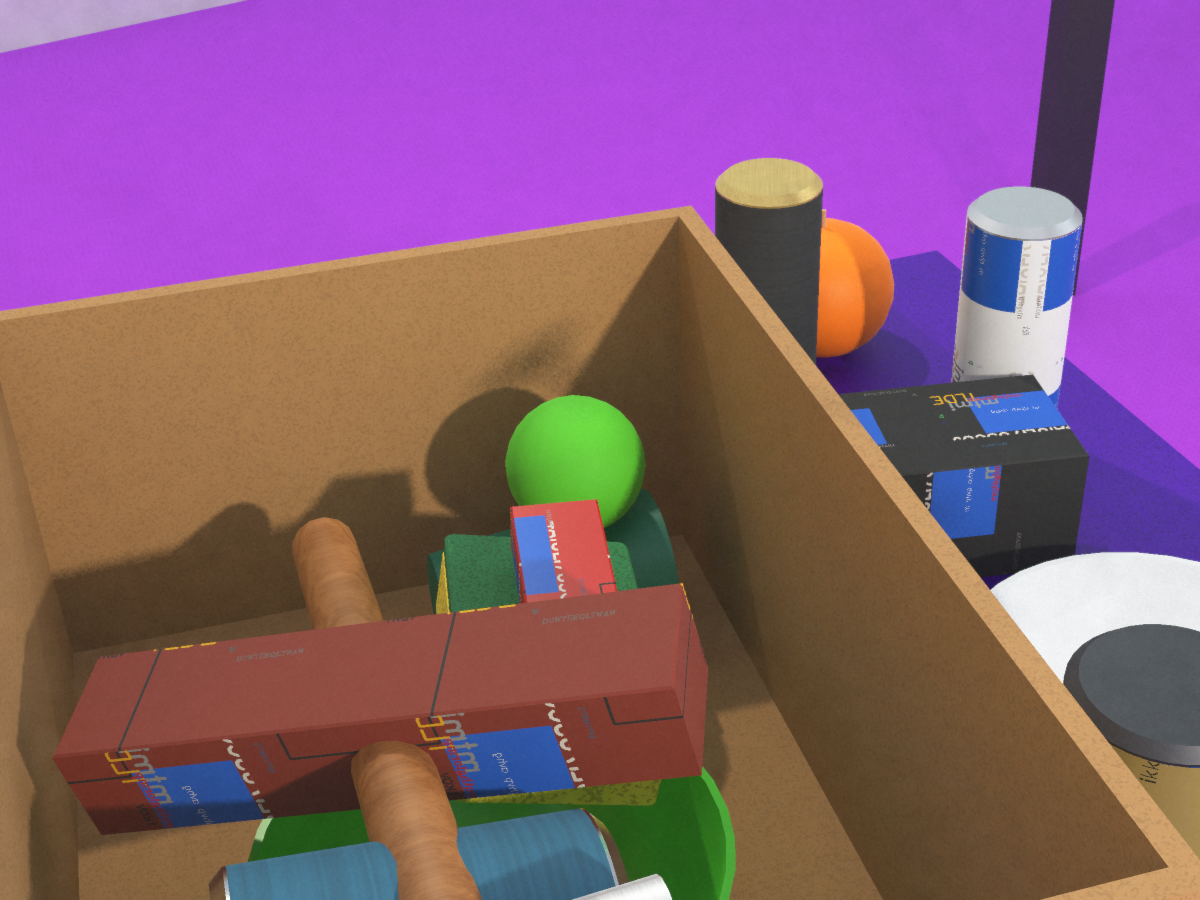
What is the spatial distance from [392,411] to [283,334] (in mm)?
61

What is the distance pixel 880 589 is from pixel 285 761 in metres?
0.20

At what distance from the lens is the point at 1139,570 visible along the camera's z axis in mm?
734

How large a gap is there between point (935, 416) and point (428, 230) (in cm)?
193.3

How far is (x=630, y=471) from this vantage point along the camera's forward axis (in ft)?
2.21

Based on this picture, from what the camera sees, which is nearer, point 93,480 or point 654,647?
point 654,647

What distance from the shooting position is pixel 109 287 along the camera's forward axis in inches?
98.85

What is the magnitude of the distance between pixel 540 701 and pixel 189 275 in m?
2.15

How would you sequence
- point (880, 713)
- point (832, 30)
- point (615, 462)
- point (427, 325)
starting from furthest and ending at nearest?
point (832, 30), point (427, 325), point (615, 462), point (880, 713)

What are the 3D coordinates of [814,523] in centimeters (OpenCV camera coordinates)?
(7.8, 2.7, 61.6)

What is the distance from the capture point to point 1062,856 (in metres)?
0.46

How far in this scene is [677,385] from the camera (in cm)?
76.2

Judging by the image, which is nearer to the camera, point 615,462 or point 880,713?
point 880,713

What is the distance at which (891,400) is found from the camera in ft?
2.59

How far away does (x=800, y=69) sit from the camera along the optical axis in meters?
3.16

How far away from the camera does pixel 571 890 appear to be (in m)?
0.45

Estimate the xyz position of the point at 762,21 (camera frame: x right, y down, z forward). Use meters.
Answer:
(0.325, -0.858, 3.386)
